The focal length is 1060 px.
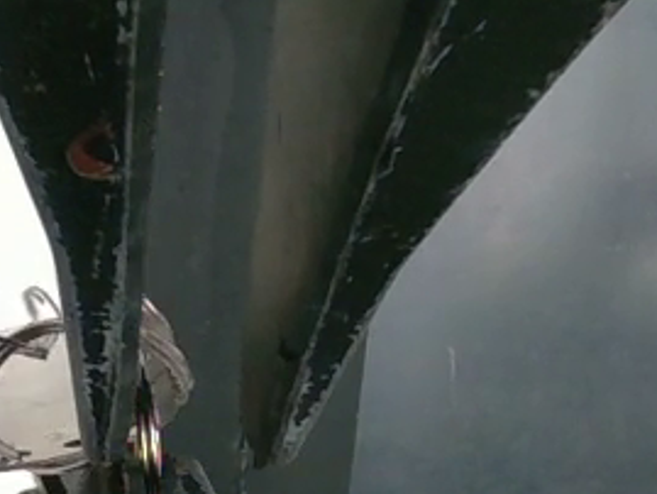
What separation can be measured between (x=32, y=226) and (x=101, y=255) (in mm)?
331

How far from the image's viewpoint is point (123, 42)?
83 millimetres

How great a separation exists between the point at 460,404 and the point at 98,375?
0.475 meters

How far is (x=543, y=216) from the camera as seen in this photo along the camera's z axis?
1.982 ft

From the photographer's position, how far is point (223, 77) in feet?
1.547

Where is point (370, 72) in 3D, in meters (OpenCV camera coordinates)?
(0.003, -0.014, 0.093)

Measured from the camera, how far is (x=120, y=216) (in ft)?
0.317

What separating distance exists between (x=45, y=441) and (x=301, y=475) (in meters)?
0.379

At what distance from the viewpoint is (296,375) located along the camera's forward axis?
11.8 cm

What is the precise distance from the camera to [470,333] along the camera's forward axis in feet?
1.889

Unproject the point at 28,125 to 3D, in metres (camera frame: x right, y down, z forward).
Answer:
(-0.025, -0.010, 0.088)

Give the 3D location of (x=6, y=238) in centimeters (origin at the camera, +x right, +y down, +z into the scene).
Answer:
(-12.8, -0.4, 41.0)

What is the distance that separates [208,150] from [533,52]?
0.388 meters

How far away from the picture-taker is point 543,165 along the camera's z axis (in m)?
0.601

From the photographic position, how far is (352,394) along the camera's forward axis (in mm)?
526

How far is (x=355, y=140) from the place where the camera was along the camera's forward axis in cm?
9.7

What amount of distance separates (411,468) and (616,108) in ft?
0.779
